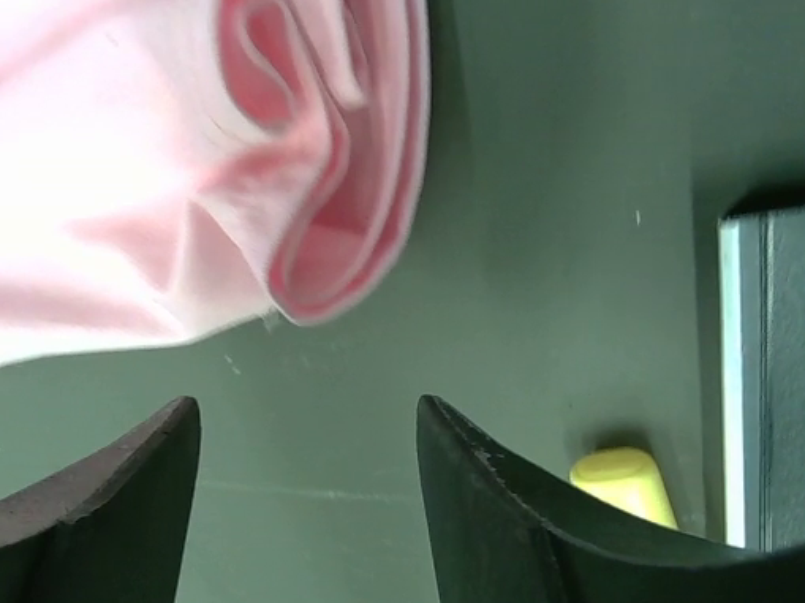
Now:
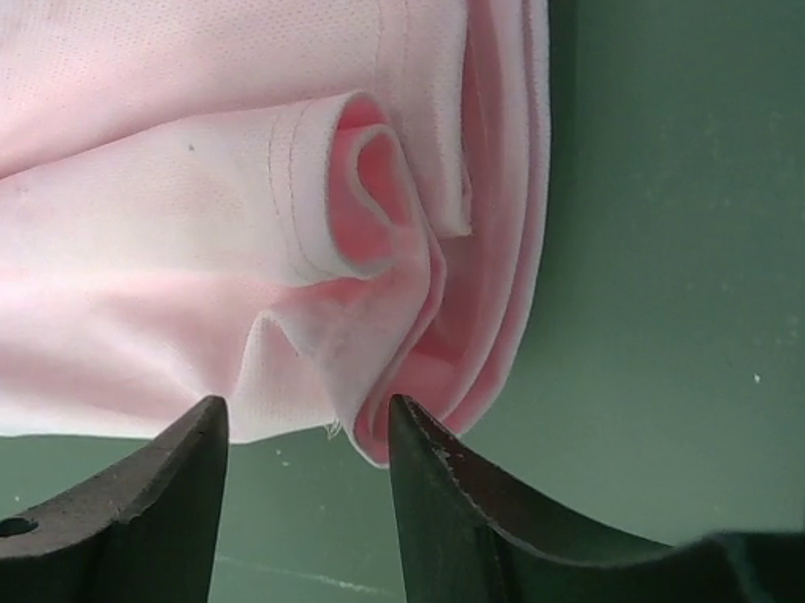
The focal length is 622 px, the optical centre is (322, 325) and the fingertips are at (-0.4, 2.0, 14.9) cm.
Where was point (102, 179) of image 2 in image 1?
[40, 86]
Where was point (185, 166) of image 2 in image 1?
[110, 59]
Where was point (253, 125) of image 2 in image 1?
[160, 7]
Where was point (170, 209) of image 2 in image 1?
[101, 106]
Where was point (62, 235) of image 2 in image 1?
[16, 151]
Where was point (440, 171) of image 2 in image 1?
[327, 35]
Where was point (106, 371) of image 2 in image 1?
[60, 286]
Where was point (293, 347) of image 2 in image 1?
[222, 231]
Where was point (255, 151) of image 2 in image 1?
[164, 32]
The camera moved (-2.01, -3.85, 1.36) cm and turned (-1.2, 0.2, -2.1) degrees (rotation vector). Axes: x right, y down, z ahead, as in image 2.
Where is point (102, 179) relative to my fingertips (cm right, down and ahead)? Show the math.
In image 1: (40, 86)
Lens distortion: small
Corrected for the turn = (40, 86) rotated by (1.2, -0.2, 2.1) degrees = (44, 60)
Shift in y = 60 − 179 = -119 px
Pixels from centre = 60 − 325 = -265 px
Depth = (focal length × move down − pixels from centre × move ahead) / shift = (622 × (-3.85) − (-265) × 1.36) / (-119) = (-2394.7 − (-360.4)) / (-119) = -2034.3 / (-119) = 17.1 cm
Right of the camera = (x − centre x) × depth / focal length = (102 − 322) × 17.1 / 622 = -6.0 cm
Down from the camera = (y − centre y) × depth / focal length = (179 − 325) × 17.1 / 622 = -4.0 cm
Offset = (right, down, depth) − fingertips = (-6.0, -4.0, 17.1) − (-0.4, 2.0, 14.9) = (-5.6, -6.0, 2.2) cm
Would the fingertips close on that exact spot? no
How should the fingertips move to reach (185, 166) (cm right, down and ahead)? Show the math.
In image 1: (110, 59)
Lens distortion: small
Corrected for the turn = (110, 59) rotated by (1.2, -0.2, 2.1) degrees = (116, 35)
Shift in y = 35 − 166 = -131 px
Pixels from centre = 35 − 325 = -290 px
Depth = (focal length × move down − pixels from centre × move ahead) / shift = (622 × (-3.85) − (-290) × 1.36) / (-131) = (-2394.7 − (-394.4)) / (-131) = -2000.3 / (-131) = 15.3 cm
Right of the camera = (x − centre x) × depth / focal length = (185 − 322) × 15.3 / 622 = -3.4 cm
Down from the camera = (y − centre y) × depth / focal length = (166 − 325) × 15.3 / 622 = -3.9 cm
Offset = (right, down, depth) − fingertips = (-3.4, -3.9, 15.3) − (-0.4, 2.0, 14.9) = (-3.0, -5.9, 0.4) cm
Would the fingertips close on that exact spot? no
